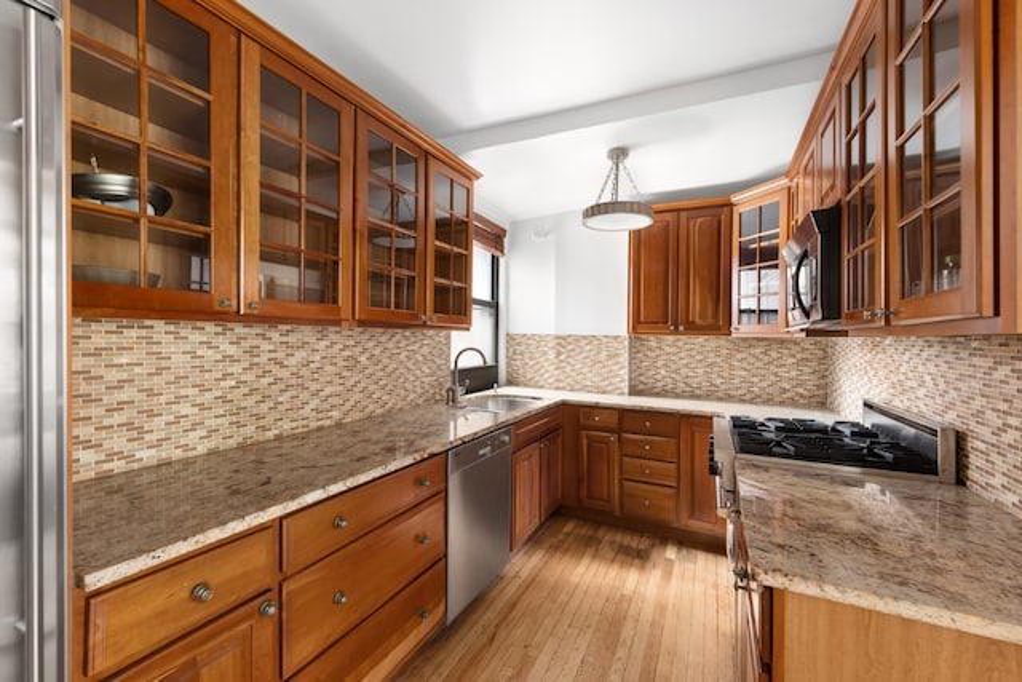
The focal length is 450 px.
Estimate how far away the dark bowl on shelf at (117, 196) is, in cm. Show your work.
Edges: (71, 179), (173, 201)
Physical size ≈ 27.1 cm
Apparent size = √((173 − 71)² + (201 − 179)²) = 104 px
Distance = focal length × physical size ÷ apparent size = 450 × 27.1 ÷ 104 = 117.3 cm
